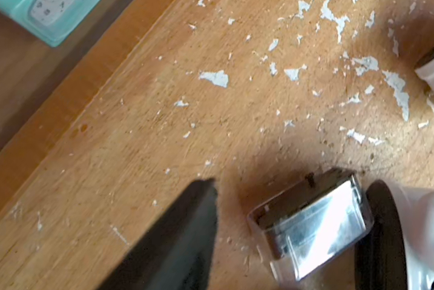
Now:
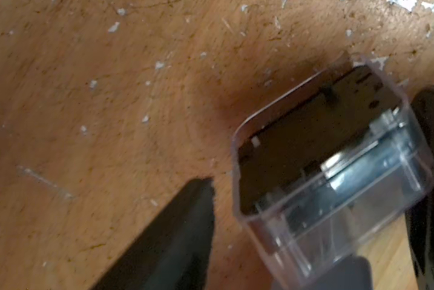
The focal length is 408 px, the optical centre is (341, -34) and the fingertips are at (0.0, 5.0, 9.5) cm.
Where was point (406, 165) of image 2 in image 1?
[356, 211]
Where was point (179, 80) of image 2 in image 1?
[217, 175]
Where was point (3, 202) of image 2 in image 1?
[94, 252]
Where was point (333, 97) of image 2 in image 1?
[312, 181]
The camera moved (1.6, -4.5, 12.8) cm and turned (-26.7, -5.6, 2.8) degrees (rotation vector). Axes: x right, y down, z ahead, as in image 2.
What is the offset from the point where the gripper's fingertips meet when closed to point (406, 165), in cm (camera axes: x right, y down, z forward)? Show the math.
In image 1: (356, 211)
Lens distortion: small
With the camera's turn undone = (356, 211) rotated by (26.7, 5.6, -2.8) degrees = (398, -4)
Parallax in y = -4 − 165 = -169 px
Pixels from centre = -4 − (-34) = 30 px
Depth = (focal length × move down − pixels from centre × move ahead) / parallax = (408 × (-4.5) − 30 × 12.8) / (-169) = (-1836 − 384) / (-169) = -2220 / (-169) = 13.1 cm
Right of the camera ≈ 2.1 cm
Down from the camera ≈ 6.0 cm
Offset = (right, down, depth) − fingertips = (2.1, 6.0, 13.1) − (0.0, 5.0, 9.5) = (2.1, 1.0, 3.6) cm
Between the fingers? no
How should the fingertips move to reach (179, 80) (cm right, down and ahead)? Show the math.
In image 1: (217, 175)
Lens distortion: small, but non-square pixels can throw off triangulation
Depth by eye ≈ 15.7 cm
Right of the camera ≈ -6.3 cm
Down from the camera ≈ 4.1 cm
Offset = (right, down, depth) − fingertips = (-6.3, 4.1, 15.7) − (0.0, 5.0, 9.5) = (-6.3, -0.9, 6.2) cm
Between the fingers? no
